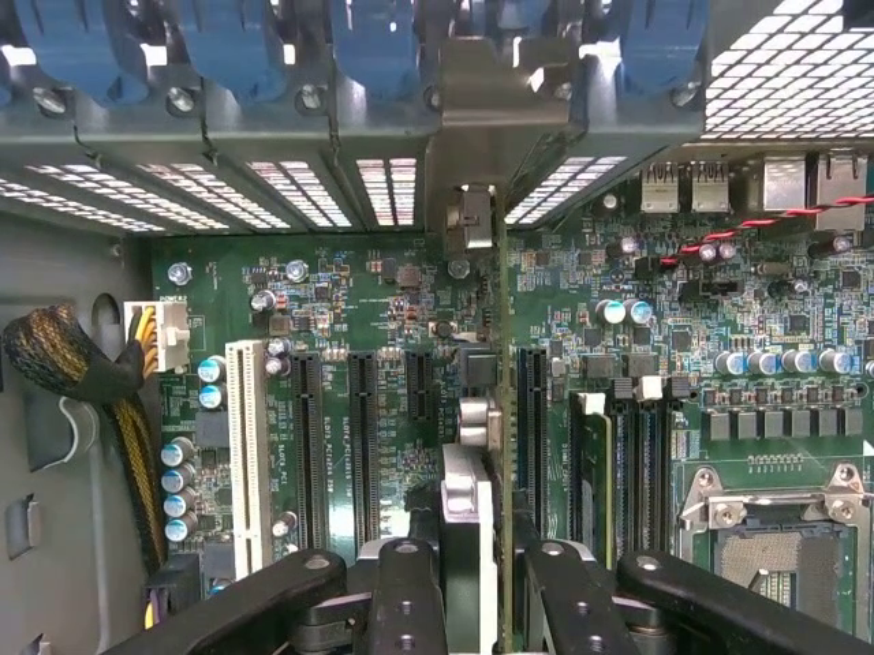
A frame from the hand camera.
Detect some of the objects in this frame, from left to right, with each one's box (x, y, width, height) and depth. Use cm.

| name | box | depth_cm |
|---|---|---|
| black cable bundle | [3, 306, 164, 268] | 12.6 |
| white power connector | [124, 300, 66, 73] | 17.6 |
| silver cylindrical capacitor | [160, 463, 35, 31] | 18.9 |
| silver cylindrical capacitor | [160, 437, 34, 31] | 18.8 |
| silver cylindrical capacitor | [163, 487, 34, 32] | 18.9 |
| silver cylindrical capacitor | [164, 512, 34, 31] | 18.9 |
| silver cylindrical capacitor | [197, 355, 30, 28] | 18.7 |
| white PCI slot | [225, 340, 47, 240] | 18.6 |
| silver cylindrical capacitor | [250, 289, 27, 23] | 18.6 |
| silver cylindrical capacitor | [265, 356, 26, 21] | 18.6 |
| silver cylindrical capacitor | [272, 512, 26, 26] | 19.2 |
| black PCIe slot | [290, 353, 38, 196] | 19.5 |
| black PCIe slot | [348, 352, 32, 197] | 19.2 |
| black PCIe slot | [406, 351, 28, 71] | 19.1 |
| black PCIe slot | [516, 349, 33, 187] | 19.4 |
| silver cylindrical capacitor | [595, 300, 30, 25] | 19.2 |
| silver cylindrical capacitor | [623, 299, 30, 27] | 19.4 |
| silver cylindrical capacitor | [714, 352, 30, 23] | 19.4 |
| silver cylindrical capacitor | [747, 352, 30, 23] | 19.5 |
| silver cylindrical capacitor | [818, 348, 34, 26] | 19.8 |

